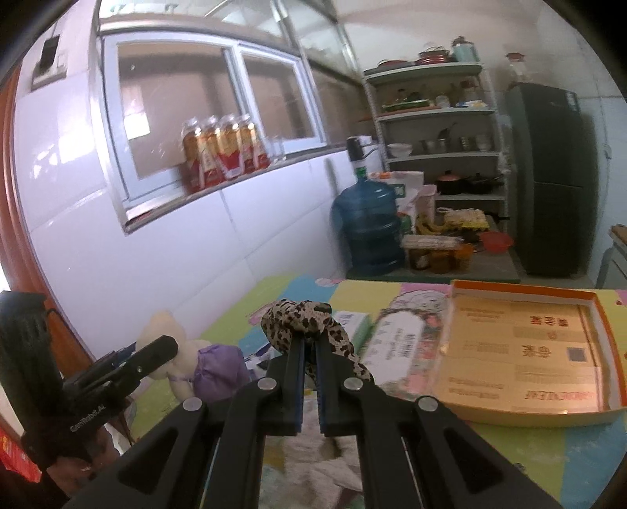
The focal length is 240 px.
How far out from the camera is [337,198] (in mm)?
1000

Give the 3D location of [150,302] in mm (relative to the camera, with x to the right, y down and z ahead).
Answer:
(-312, 56, 391)

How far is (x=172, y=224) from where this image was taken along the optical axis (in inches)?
17.01

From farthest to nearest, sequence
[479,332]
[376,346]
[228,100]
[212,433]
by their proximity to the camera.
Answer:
[228,100] → [479,332] → [376,346] → [212,433]

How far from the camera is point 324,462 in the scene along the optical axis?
15.8 cm

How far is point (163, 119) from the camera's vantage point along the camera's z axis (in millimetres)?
440

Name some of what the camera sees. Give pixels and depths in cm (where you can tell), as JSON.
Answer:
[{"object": "plush toy", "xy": [166, 329], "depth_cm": 16.2}, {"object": "leopard-print fabric scrunchie", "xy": [302, 317], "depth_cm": 11.7}, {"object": "white tiled wall", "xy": [157, 235], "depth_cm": 40.3}, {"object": "shallow open box", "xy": [529, 352]}, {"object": "water jug", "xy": [368, 227]}, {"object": "mat", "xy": [274, 298]}]

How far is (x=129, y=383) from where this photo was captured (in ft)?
0.36

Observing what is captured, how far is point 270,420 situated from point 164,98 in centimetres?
73.7

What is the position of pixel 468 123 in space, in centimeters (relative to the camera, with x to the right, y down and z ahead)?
(131.3, -125.4, 138.0)

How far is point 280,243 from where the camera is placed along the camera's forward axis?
0.73 meters

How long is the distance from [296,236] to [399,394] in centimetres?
66.2

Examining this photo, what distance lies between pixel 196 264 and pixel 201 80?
0.59 metres

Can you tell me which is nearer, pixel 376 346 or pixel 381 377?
pixel 381 377

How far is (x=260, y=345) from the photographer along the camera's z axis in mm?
394

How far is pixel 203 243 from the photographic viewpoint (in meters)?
0.50

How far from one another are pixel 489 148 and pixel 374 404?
2206 millimetres

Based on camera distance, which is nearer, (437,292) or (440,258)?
(437,292)
